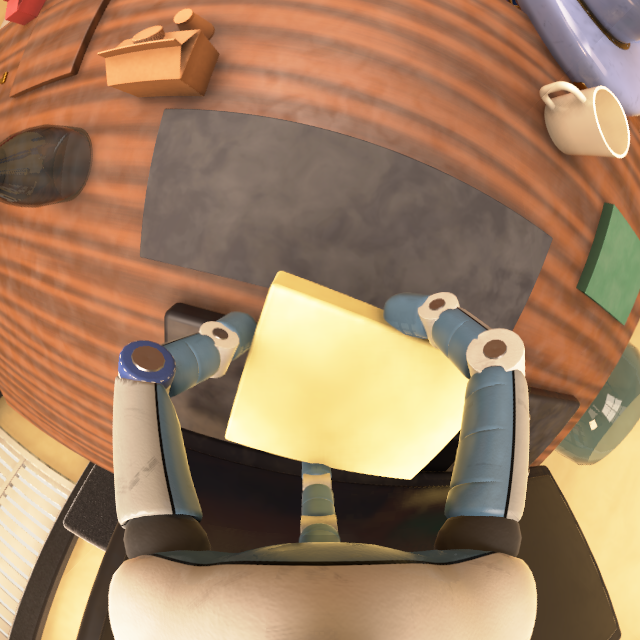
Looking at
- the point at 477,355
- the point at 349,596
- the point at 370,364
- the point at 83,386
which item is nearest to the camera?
the point at 349,596

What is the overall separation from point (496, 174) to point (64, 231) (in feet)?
1.966

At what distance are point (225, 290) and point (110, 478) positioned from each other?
113.5 centimetres

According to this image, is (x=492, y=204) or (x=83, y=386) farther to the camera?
(x=83, y=386)

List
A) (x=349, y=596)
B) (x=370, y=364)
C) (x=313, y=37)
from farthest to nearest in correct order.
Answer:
(x=313, y=37) → (x=370, y=364) → (x=349, y=596)

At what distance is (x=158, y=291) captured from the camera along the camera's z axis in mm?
315

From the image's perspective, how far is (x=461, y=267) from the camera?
0.926ft

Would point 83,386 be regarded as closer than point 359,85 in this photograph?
No

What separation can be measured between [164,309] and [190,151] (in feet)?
0.669

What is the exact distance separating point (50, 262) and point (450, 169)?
1.962 ft

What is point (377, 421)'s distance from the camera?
0.441ft

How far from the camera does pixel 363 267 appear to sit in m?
0.285

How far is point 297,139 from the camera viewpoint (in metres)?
0.227

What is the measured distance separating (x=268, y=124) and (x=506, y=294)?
34.1cm

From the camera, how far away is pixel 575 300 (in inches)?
12.38

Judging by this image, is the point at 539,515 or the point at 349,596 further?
the point at 539,515

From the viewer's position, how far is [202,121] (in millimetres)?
213

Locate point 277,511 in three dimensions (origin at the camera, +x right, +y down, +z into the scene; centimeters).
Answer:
(-4.6, 20.5, 24.1)

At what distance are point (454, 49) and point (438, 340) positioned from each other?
14.03 inches

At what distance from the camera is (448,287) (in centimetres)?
29.3

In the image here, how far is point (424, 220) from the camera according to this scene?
0.261 meters

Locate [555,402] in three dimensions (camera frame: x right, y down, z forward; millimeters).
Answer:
(440, 154, 361)

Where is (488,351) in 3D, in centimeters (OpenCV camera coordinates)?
(4.7, 0.9, 6.6)
